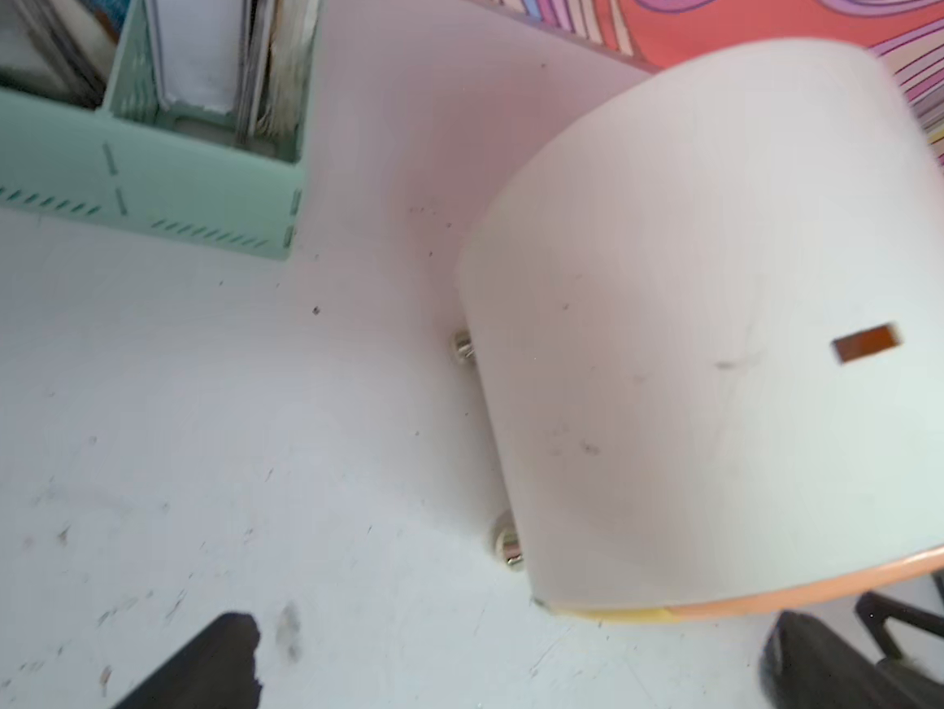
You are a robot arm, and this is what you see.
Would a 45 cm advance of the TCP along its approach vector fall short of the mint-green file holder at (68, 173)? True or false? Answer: False
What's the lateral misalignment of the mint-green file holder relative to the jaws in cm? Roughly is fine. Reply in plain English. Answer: Taken left-right from the claw, the mint-green file holder is located 21 cm to the left.
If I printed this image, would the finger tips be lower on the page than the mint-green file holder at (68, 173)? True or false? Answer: True.
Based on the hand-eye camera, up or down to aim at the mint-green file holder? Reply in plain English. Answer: To face the mint-green file holder head-on, the arm should shift in its camera frame up.
